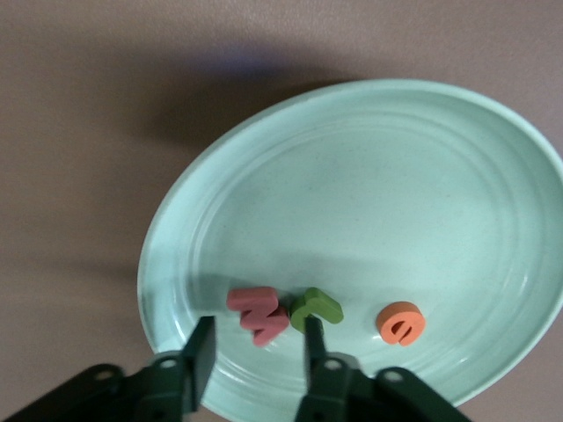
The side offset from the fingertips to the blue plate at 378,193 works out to 5.5 cm right.
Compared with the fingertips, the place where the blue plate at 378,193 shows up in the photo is higher.
